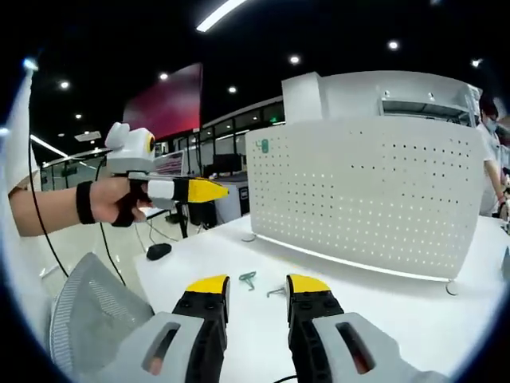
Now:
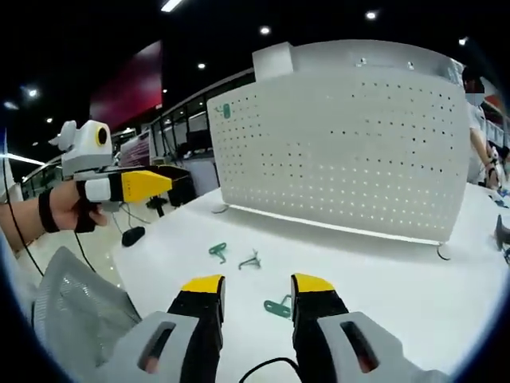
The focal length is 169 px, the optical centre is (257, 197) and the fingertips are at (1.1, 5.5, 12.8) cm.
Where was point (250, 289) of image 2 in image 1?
[277, 315]
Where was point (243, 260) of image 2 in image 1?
[271, 289]
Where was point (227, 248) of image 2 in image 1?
[256, 276]
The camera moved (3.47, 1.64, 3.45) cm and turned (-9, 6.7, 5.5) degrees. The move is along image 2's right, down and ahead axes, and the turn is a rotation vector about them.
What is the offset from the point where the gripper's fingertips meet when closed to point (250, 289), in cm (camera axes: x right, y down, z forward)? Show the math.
Match in image 1: (277, 315)
Lens distortion: too large to triangulate
Depth ≈ 25.9 cm
Right of the camera ≈ -1.2 cm
Down from the camera ≈ 15.8 cm
Offset = (right, down, depth) - fingertips = (-1.2, 15.8, 25.9) - (1.1, 5.5, 12.8) = (-2.3, 10.3, 13.1) cm
Between the fingers? no
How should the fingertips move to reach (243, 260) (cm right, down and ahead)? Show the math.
Match in image 1: (271, 289)
Lens distortion: too large to triangulate
Depth ≈ 33.1 cm
Right of the camera ≈ -2.9 cm
Down from the camera ≈ 13.1 cm
Offset = (right, down, depth) - fingertips = (-2.9, 13.1, 33.1) - (1.1, 5.5, 12.8) = (-4.0, 7.6, 20.3) cm
Between the fingers? no
